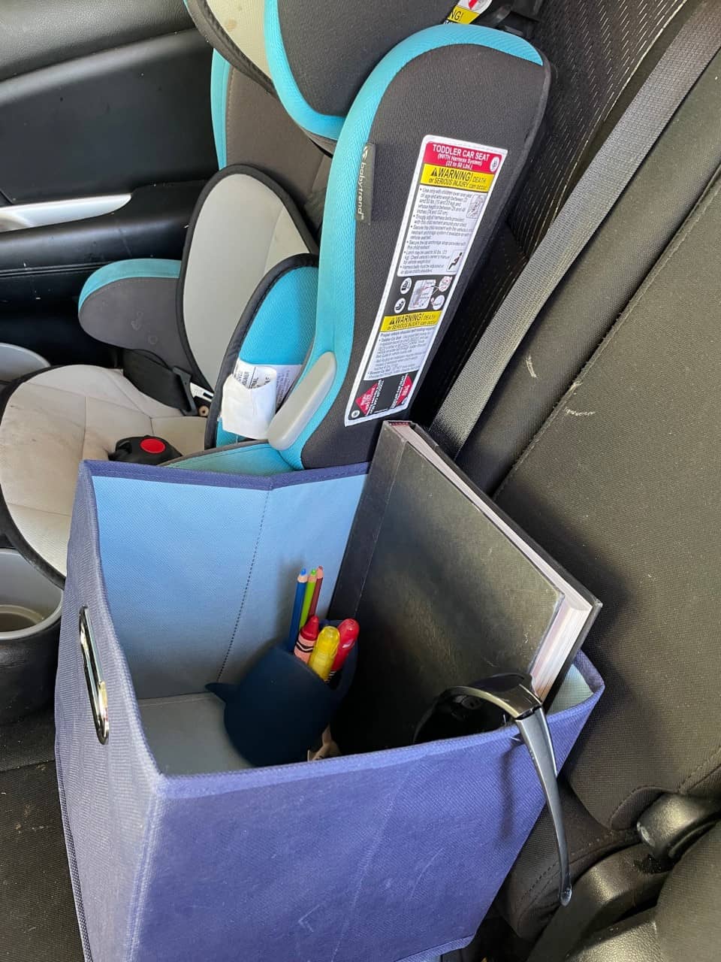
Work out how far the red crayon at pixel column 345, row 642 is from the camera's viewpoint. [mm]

826 mm

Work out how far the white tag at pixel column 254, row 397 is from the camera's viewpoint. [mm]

864 mm

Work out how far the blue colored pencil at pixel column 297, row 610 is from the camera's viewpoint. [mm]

846 mm

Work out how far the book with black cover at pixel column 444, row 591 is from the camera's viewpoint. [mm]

779 mm

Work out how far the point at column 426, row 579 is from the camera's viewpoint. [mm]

798 mm

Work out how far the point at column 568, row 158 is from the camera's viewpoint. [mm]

756 mm

